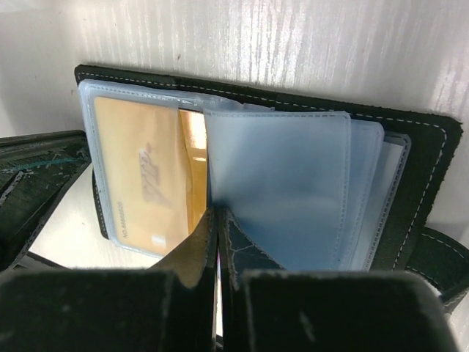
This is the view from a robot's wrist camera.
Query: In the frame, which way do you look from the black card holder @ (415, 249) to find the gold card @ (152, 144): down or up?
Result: up
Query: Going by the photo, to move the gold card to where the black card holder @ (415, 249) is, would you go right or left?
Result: right
